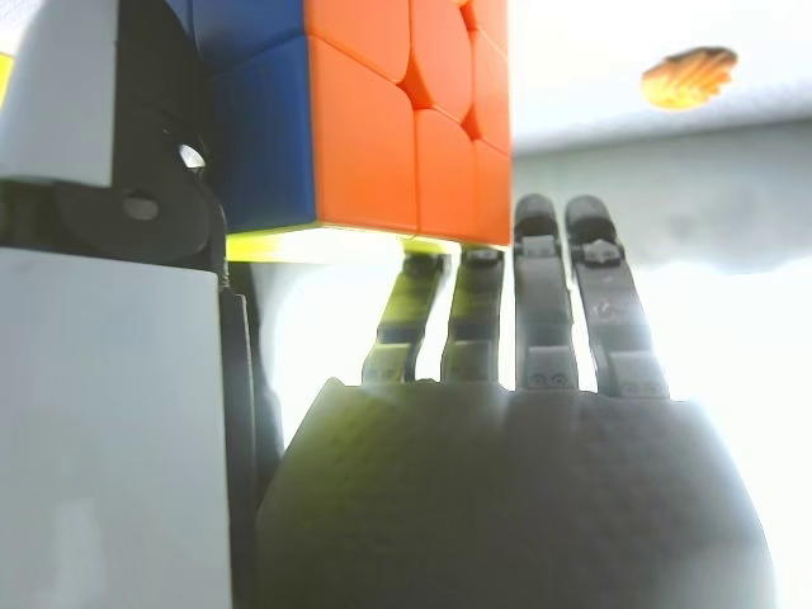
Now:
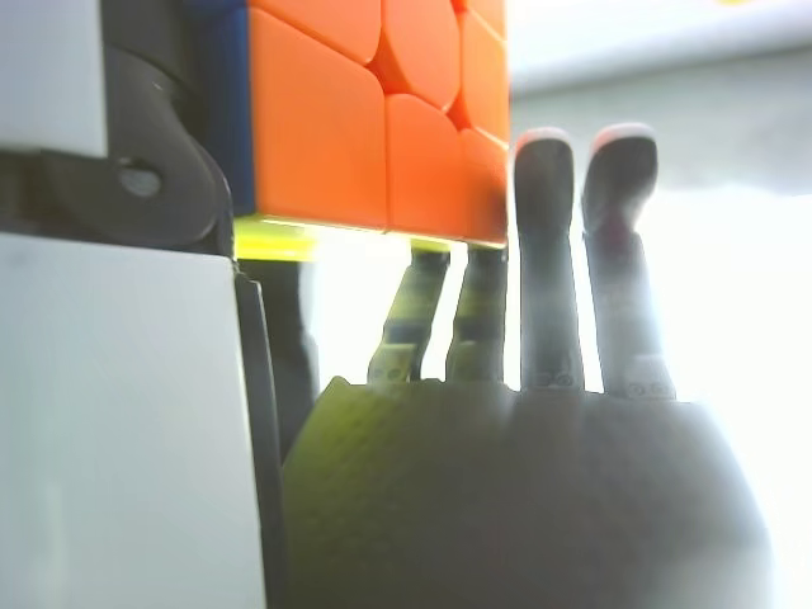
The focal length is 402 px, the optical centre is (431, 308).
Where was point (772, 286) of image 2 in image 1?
[725, 364]
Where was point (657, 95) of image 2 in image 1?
[613, 173]
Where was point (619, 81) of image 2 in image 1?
[577, 157]
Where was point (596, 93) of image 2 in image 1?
[555, 166]
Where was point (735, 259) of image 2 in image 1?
[690, 337]
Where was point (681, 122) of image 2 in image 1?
[637, 201]
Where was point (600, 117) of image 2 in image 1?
[560, 190]
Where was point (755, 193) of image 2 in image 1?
[707, 274]
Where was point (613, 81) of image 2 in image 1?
[571, 156]
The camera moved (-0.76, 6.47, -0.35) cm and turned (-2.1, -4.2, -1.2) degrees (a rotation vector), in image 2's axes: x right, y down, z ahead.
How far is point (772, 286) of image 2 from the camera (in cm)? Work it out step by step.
Match in image 1: (725, 364)
Lens distortion: too large to triangulate
Estimated depth: about 34.1 cm
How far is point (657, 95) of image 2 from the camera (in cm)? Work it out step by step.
Match in image 1: (613, 173)
Lens distortion: too large to triangulate
Estimated depth: about 39.0 cm
